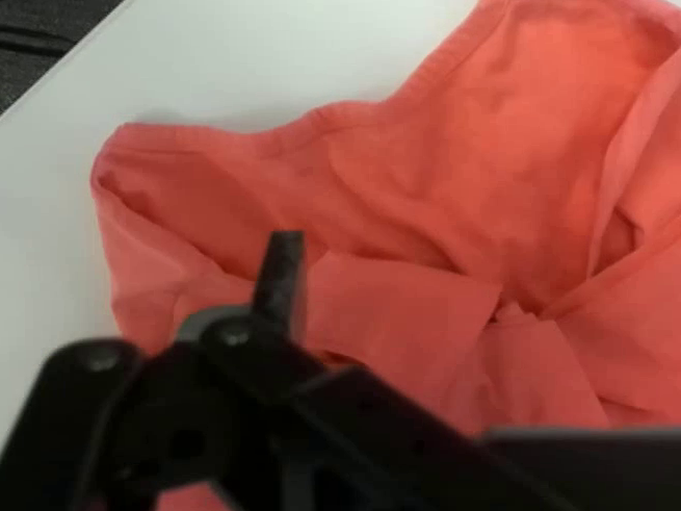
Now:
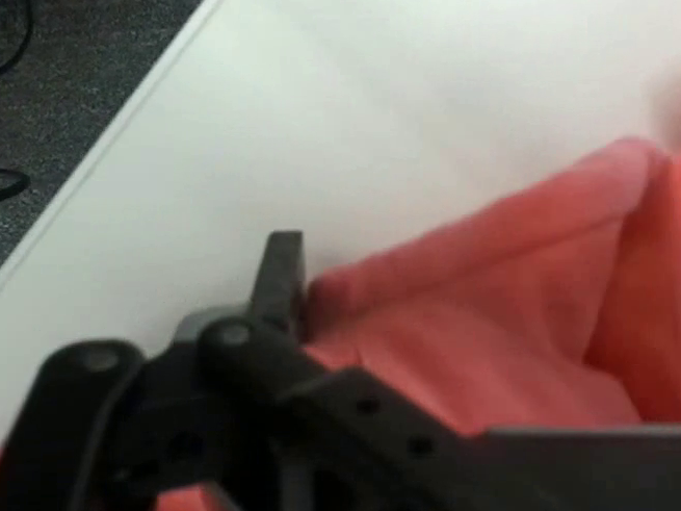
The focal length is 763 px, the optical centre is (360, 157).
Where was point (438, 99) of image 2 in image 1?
[328, 5]
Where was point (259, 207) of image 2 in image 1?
[216, 47]
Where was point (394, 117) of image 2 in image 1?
[301, 10]
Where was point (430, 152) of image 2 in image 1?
[319, 36]
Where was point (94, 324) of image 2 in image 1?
[110, 98]
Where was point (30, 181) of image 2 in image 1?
hidden
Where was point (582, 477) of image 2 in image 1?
on the gripper
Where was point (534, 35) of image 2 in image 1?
out of view
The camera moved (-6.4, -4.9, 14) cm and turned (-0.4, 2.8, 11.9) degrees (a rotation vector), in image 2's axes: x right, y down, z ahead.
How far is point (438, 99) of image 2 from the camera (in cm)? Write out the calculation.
In image 1: (328, 5)
Lens distortion: small
Without the rotation = (328, 5) rotated by (0.4, -2.8, -11.9) degrees = (259, 13)
Parallax in x = 259 - 438 = -179 px
Pixels from centre = 259 - 360 = -101 px
Depth = (focal length * move right - pixels from centre * move ahead) / parallax = (763 * (-6.4) - (-101) * 14) / (-179) = (-4883.2 - (-1414)) / (-179) = -3469.2 / (-179) = 19.4 cm
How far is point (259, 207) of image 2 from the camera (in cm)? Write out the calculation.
In image 1: (216, 47)
Lens distortion: small
Without the rotation = (216, 47) rotated by (0.4, -2.8, -11.9) degrees = (157, 77)
Parallax in y = 77 - 207 = -130 px
Pixels from centre = 77 - 157 = -80 px
Depth = (focal length * move down - pixels from centre * move ahead) / parallax = (763 * (-4.9) - (-80) * 14) / (-130) = (-3738.7 - (-1120)) / (-130) = -2618.7 / (-130) = 20.1 cm
